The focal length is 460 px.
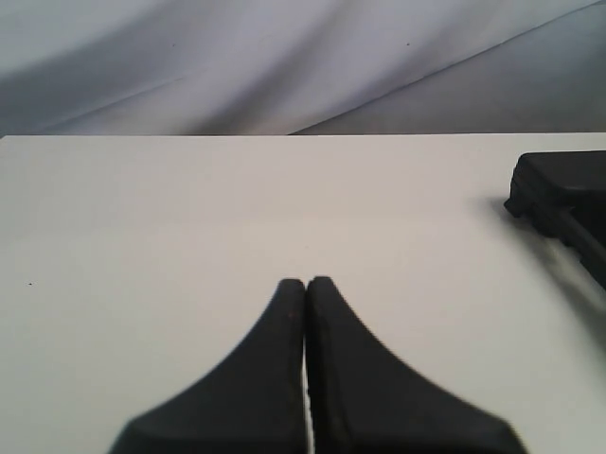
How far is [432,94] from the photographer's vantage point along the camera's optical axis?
91.0 centimetres

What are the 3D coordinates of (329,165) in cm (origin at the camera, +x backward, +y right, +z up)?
(-60.0, 3.7, 5.3)

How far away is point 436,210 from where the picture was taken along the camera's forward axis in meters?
0.50

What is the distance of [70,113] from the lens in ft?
3.07

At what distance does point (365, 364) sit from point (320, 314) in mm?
21

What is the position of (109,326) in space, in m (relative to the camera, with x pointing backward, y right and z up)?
(-0.371, -0.152, -0.096)

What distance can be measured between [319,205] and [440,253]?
0.14 m

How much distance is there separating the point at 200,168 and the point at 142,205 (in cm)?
10.0

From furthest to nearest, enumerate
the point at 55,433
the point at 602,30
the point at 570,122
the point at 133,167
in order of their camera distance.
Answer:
the point at 570,122 → the point at 602,30 → the point at 133,167 → the point at 55,433

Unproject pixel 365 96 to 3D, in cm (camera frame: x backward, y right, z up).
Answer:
(-91.2, 12.6, 21.5)

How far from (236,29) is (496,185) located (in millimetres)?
542

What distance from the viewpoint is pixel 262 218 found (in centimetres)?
49.6

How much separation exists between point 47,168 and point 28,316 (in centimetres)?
28.5

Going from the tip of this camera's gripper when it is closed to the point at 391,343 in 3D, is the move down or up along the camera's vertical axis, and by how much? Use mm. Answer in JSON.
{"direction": "down", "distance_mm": 71}

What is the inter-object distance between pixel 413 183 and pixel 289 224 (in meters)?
0.17

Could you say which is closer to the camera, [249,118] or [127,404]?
[127,404]

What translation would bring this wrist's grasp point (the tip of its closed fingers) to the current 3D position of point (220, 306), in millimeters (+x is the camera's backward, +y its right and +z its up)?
(-267, -69, -52)

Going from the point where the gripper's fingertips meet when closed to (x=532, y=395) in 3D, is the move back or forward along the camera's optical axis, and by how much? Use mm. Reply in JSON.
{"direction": "forward", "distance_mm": 191}

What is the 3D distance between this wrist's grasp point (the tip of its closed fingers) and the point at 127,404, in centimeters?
24.7

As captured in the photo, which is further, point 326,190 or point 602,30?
point 602,30

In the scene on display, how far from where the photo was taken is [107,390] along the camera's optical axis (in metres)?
0.32

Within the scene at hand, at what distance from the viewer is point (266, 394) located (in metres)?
0.07

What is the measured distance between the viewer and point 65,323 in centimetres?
37.7

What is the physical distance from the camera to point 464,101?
91.8cm

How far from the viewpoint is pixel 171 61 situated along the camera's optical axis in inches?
34.45

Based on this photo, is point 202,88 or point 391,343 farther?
point 202,88

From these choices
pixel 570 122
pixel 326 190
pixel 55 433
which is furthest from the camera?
pixel 570 122
